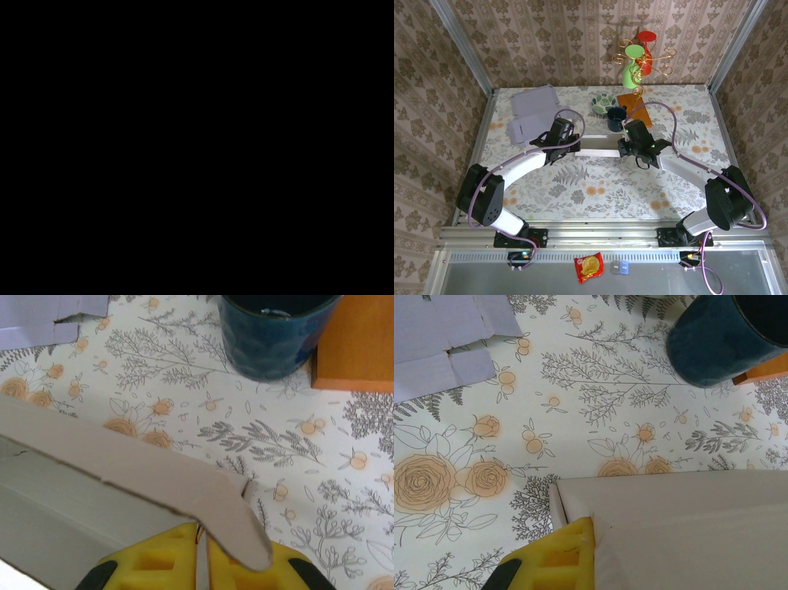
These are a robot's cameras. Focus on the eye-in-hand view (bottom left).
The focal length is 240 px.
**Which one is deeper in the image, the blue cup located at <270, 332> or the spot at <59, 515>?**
the spot at <59, 515>

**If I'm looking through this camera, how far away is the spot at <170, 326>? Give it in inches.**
10.4 inches

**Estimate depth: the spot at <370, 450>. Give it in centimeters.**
19.8 centimeters

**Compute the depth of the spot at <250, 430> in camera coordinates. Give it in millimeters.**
218 millimeters

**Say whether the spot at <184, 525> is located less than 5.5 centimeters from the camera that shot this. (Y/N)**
N

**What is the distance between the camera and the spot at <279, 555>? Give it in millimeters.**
65 millimeters

